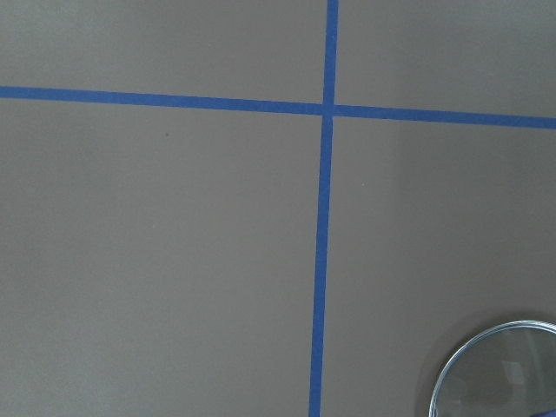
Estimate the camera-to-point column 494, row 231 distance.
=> Approx. 14.3 inches.
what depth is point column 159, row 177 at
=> Approx. 13.8 inches.
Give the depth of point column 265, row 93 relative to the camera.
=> Approx. 13.9 inches.
